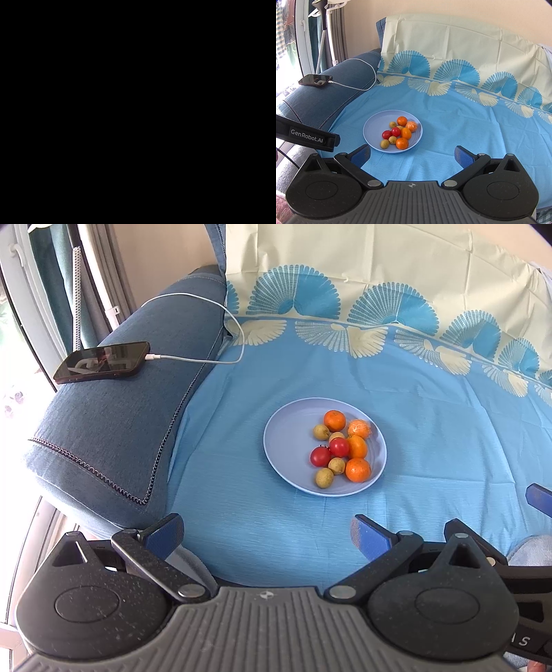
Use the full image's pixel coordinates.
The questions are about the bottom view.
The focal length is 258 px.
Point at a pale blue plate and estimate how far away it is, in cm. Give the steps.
Location: (286, 445)
Endpoints: (262, 441), (387, 453)
Span in pixels = √((387 - 262)² + (453 - 441)²) = 126 px
Real span ≈ 20.0 cm
Depth = focal length · real span / span in pixels = 258 · 20.0 / 126 = 41.0 cm
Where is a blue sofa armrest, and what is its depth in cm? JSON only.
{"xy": [114, 431], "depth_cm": 27.9}
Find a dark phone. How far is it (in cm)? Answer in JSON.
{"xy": [101, 362], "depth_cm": 30.6}
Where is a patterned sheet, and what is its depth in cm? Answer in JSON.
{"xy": [431, 431], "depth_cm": 43.1}
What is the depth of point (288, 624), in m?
0.05
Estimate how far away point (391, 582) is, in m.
0.06
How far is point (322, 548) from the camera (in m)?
0.32
